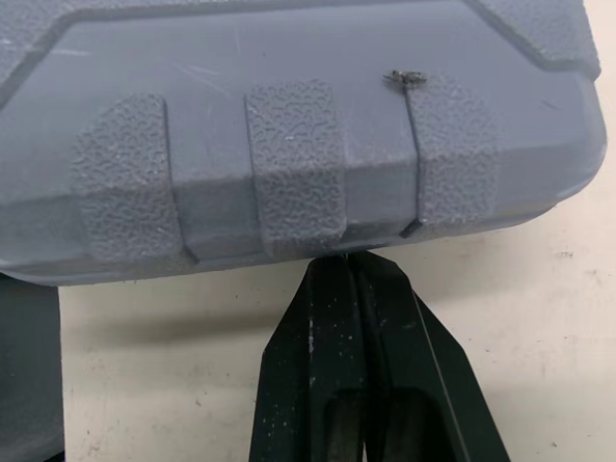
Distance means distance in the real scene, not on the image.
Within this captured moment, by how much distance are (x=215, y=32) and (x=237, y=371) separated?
0.08 meters

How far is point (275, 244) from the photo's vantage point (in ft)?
0.21

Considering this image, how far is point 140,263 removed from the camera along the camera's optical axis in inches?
2.55

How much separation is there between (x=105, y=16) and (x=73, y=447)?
94 mm

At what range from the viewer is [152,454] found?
0.318ft

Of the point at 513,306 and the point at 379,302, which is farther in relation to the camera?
the point at 513,306

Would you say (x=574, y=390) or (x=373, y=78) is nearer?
(x=373, y=78)

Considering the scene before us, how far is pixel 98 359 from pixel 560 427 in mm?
116

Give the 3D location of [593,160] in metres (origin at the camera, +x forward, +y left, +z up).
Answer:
(0.067, -0.049, 0.012)

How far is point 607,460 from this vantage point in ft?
0.32

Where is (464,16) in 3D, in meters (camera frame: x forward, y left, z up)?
(0.065, -0.026, 0.035)

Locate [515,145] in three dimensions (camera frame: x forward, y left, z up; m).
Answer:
(0.063, -0.033, 0.013)

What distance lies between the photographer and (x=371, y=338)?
0.06 m

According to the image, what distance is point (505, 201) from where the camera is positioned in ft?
0.22

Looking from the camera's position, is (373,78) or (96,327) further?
(96,327)

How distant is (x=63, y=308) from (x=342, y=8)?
0.310ft

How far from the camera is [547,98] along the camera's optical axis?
0.212 feet

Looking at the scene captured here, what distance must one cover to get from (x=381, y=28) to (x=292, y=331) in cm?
5.1

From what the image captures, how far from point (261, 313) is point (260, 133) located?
2.22 inches

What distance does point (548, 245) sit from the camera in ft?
0.35

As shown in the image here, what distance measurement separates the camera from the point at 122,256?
0.206 feet
